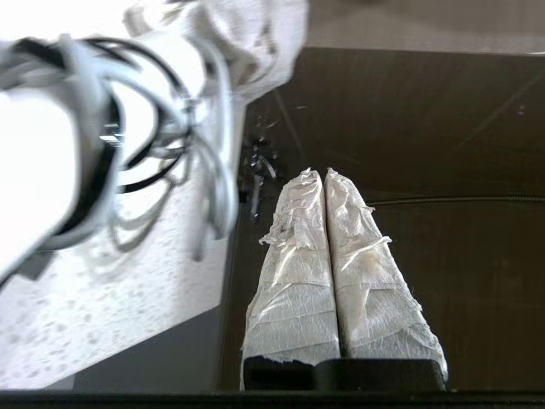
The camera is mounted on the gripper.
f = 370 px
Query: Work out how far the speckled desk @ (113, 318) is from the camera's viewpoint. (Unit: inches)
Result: 8.0 inches.
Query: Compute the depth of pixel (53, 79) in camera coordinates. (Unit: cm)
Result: 9.9 centimetres.
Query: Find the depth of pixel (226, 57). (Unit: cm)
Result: 22.7 centimetres.
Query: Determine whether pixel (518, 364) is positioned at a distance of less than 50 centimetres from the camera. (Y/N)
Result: N.
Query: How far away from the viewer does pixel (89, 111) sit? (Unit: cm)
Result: 9.5 centimetres.
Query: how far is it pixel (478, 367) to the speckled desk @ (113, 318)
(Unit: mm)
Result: 1217 millimetres.
